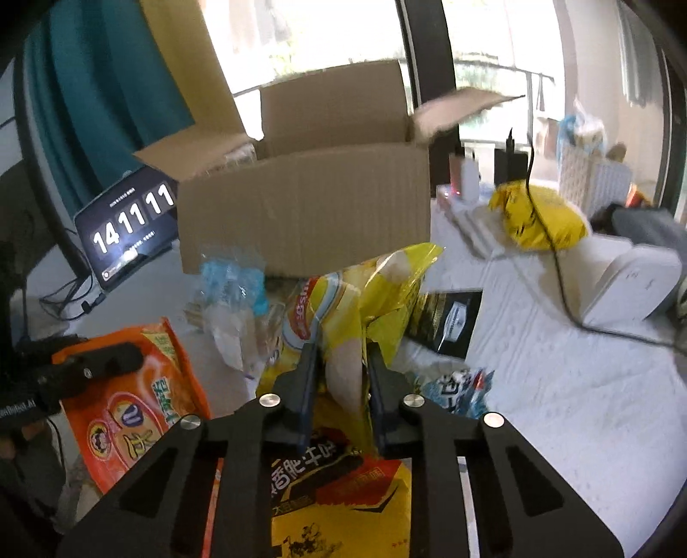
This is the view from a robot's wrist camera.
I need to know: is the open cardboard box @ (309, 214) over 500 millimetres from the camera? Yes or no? No
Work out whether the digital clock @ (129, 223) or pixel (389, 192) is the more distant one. The digital clock @ (129, 223)
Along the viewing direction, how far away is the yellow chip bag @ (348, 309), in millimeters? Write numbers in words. One hundred nineteen millimetres
